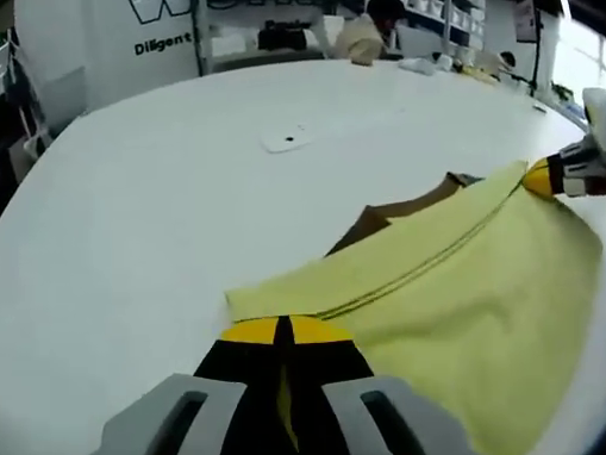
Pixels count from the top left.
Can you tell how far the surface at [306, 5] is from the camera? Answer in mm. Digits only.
1856

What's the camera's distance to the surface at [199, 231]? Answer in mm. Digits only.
180

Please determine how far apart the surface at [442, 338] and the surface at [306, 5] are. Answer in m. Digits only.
2.906

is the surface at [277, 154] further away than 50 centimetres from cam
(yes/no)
No

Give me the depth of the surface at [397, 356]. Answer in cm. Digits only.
10.5

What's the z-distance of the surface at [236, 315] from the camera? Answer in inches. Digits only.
4.8

